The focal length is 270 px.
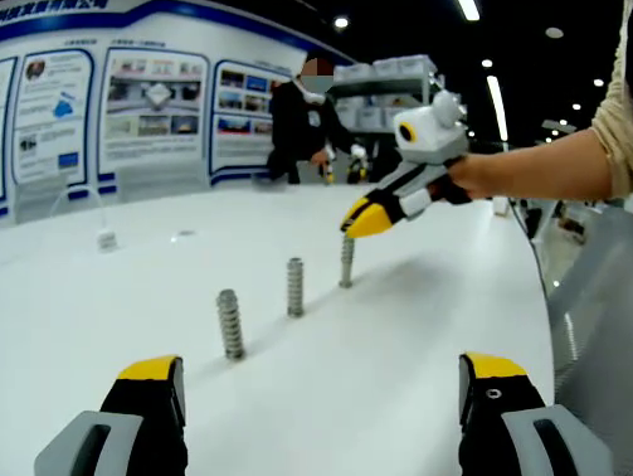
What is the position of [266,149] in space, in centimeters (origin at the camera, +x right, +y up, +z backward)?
(-50.8, 89.4, -255.7)

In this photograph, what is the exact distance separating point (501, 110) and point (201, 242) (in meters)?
5.78

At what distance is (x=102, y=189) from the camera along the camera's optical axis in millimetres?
1506

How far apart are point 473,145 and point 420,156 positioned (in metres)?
5.96

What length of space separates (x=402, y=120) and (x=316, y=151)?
1.30 metres

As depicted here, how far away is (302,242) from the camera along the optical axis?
1.555ft

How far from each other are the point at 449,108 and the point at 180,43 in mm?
2382

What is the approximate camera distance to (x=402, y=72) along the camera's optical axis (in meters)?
2.15

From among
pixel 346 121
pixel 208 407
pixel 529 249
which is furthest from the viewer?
pixel 346 121

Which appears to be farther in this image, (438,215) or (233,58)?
(233,58)

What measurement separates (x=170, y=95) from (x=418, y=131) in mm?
2189

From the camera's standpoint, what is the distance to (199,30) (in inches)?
64.99

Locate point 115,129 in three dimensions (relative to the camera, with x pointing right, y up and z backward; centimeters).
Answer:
(-150.4, 80.5, -144.9)

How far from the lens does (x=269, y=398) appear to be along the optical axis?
0.15 meters

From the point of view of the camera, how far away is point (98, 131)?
53.20 inches

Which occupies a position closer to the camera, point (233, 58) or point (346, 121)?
point (233, 58)

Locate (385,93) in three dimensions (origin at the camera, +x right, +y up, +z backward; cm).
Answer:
(79.2, 164.5, -266.4)

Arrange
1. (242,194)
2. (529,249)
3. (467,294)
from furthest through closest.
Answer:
(242,194) → (529,249) → (467,294)

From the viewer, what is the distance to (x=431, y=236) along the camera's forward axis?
1.796ft

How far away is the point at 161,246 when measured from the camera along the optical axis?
16.23 inches

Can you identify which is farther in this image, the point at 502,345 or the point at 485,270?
the point at 485,270

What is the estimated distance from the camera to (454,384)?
0.16 m

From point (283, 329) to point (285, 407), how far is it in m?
0.09
